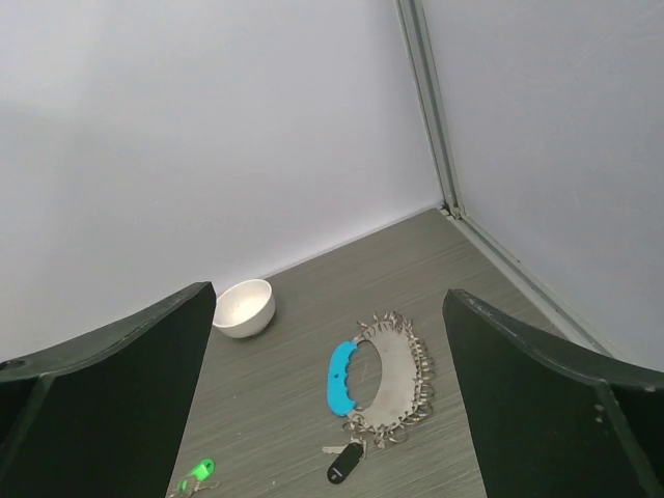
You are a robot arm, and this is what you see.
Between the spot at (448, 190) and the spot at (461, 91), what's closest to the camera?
the spot at (461, 91)
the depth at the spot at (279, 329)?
0.644 m
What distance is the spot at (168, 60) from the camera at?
0.614 m
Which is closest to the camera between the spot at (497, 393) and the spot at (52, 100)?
the spot at (497, 393)
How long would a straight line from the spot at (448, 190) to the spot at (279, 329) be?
0.419 m
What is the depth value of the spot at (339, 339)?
0.581 m
